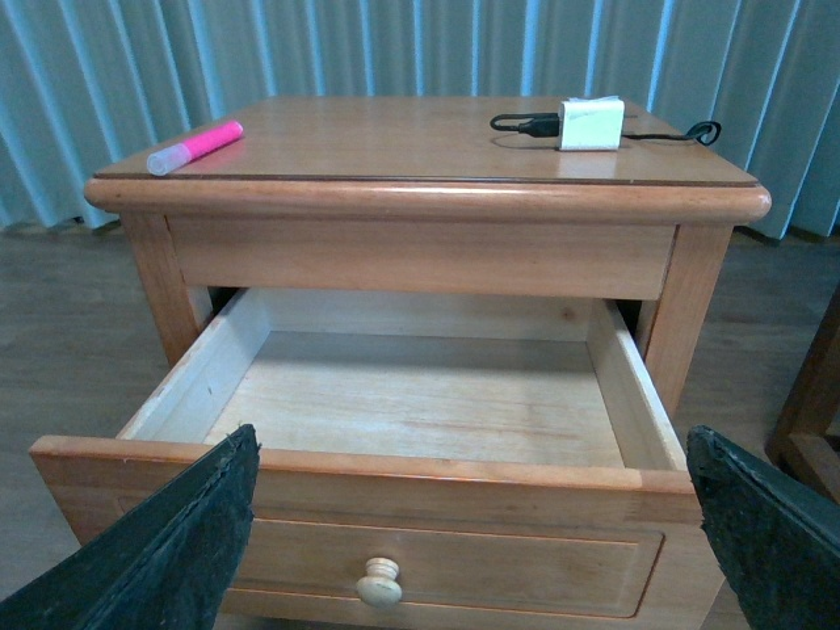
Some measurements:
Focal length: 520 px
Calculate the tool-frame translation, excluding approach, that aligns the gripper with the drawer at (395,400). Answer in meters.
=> 0.031 m left / 0.216 m down
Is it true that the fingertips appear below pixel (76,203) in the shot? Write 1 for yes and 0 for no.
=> 1
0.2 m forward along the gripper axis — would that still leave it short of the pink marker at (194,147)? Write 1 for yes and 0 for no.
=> 1
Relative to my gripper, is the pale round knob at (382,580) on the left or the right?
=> left
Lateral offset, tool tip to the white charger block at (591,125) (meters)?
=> 0.125 m right
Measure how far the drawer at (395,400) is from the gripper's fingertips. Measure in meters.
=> 0.356 m
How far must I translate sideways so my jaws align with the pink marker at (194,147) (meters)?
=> 0.191 m left
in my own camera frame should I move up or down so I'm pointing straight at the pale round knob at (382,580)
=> down
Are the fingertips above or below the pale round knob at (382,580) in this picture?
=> above
